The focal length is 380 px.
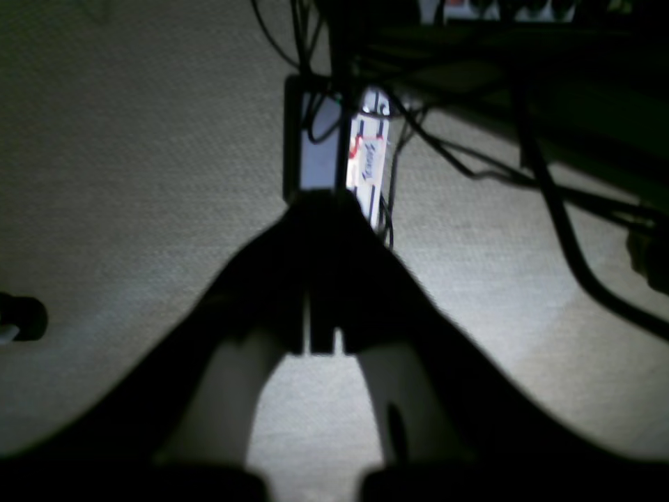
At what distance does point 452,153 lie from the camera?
68.5 centimetres

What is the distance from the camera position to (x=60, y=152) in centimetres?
56.7

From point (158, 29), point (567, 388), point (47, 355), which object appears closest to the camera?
point (158, 29)

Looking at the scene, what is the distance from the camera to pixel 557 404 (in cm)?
110.9

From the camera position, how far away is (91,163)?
58.2 cm

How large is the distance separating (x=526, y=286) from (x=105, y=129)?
2.887ft

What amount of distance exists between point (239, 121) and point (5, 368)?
0.69m

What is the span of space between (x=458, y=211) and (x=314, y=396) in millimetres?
549

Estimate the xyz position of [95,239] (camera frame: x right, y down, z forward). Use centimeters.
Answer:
(-41.1, -2.0, 63.9)

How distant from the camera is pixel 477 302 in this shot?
86.6 cm

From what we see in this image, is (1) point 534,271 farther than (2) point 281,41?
Yes

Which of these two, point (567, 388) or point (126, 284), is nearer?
point (126, 284)

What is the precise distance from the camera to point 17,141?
0.55m

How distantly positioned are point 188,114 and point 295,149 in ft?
0.56

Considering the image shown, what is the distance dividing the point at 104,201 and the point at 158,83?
213mm

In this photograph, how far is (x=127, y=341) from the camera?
0.75 meters

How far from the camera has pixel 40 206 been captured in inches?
23.55

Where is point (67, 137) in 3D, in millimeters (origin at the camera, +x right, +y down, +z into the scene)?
(-403, -172, 561)

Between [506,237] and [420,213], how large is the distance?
0.21m

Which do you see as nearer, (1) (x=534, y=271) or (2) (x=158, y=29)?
(2) (x=158, y=29)

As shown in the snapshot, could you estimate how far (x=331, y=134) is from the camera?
1.826 feet

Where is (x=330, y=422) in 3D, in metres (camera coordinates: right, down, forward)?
(-0.010, 0.443, 0.974)

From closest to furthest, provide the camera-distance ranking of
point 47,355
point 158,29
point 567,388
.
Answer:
1. point 158,29
2. point 47,355
3. point 567,388
